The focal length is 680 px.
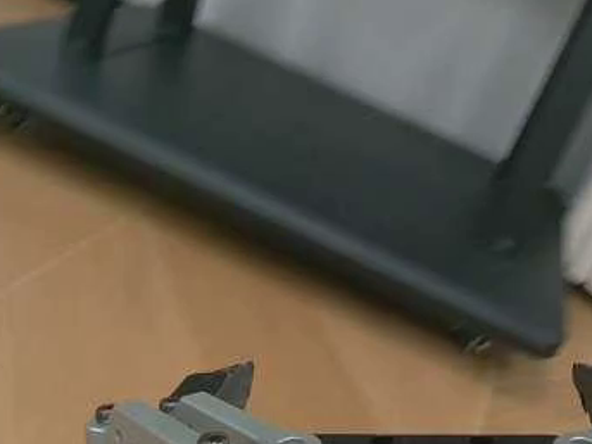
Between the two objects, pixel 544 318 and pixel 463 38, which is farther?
pixel 463 38

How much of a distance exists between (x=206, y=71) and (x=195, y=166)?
262 millimetres

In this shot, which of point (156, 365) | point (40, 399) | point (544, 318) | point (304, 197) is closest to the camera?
point (40, 399)

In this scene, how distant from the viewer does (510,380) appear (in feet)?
2.20

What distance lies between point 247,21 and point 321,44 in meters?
0.13

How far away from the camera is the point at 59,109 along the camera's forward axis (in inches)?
27.53

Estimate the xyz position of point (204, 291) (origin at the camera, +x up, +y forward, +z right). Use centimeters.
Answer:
(-6.5, 65.5, -8.4)

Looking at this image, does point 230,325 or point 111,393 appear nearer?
point 111,393

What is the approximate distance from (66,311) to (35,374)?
7.3cm

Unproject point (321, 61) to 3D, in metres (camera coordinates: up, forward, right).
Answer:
(0.250, 1.056, 0.043)

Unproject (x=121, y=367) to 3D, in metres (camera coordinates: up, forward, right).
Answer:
(-0.113, 0.546, -0.133)

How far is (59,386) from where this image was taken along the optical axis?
20.28 inches

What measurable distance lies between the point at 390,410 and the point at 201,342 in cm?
17.4

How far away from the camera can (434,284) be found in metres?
0.63

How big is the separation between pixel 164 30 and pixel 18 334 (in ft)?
1.83

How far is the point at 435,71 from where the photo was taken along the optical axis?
99.1 cm

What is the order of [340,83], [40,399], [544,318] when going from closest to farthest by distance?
[40,399], [544,318], [340,83]

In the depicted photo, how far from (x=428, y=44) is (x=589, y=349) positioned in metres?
0.49

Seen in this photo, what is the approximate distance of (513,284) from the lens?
0.67 meters

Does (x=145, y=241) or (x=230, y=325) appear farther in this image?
(x=145, y=241)

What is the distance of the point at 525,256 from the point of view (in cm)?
72.2

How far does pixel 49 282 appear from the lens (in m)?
0.60

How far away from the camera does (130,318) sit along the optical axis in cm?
59.4
